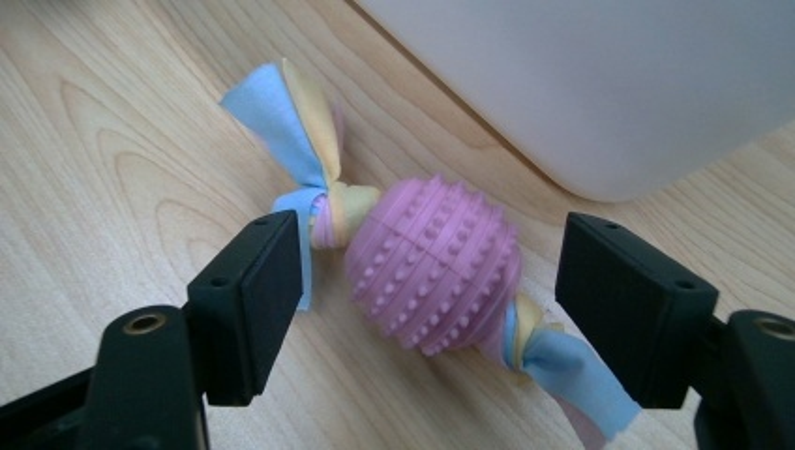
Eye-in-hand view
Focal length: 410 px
Q1. How much is the width of the pink studded rubber ball near (x=432, y=257)? Reply in plain English.
A1. About 5.0 centimetres across.

